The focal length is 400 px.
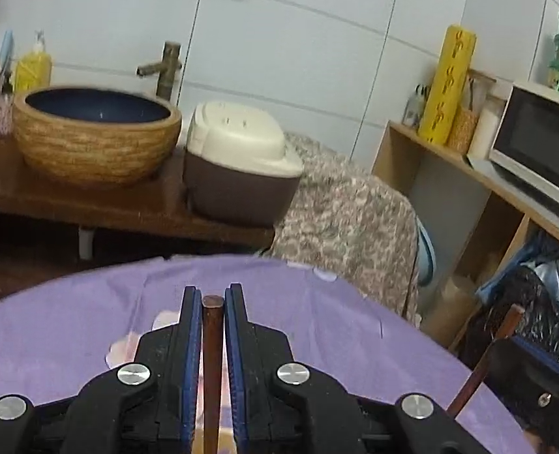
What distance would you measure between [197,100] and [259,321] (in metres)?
0.776

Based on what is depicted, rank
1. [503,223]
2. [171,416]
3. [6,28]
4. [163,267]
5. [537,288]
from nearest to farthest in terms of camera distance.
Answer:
[171,416] < [163,267] < [537,288] < [6,28] < [503,223]

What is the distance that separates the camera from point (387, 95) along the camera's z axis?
1.257m

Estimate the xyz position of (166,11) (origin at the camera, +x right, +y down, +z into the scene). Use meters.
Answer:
(-0.292, -0.585, 0.942)

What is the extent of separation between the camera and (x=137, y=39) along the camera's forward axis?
956 millimetres

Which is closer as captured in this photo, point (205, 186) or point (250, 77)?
point (205, 186)

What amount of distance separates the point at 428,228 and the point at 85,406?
139.8cm

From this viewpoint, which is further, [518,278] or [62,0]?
[62,0]

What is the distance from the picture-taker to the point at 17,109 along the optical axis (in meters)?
0.635

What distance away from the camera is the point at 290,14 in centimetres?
104.4

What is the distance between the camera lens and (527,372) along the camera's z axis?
13.4 cm

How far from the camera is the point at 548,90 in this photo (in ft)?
2.620

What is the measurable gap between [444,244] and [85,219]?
1085 millimetres

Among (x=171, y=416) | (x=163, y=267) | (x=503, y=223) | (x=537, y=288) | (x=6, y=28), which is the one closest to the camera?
(x=171, y=416)

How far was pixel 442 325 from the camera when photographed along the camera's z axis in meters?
1.139

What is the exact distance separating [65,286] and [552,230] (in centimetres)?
89.4

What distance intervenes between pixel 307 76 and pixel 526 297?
0.858 m

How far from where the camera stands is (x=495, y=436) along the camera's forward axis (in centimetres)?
43.6

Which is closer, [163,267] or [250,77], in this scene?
[163,267]

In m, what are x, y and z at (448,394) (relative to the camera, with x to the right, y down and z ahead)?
(0.245, 0.235, 0.495)

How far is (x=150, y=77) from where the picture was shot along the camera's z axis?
40.17 inches

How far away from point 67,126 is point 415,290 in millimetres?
915

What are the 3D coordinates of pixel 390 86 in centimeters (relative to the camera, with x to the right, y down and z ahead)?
(38.2, -45.5, 124.5)
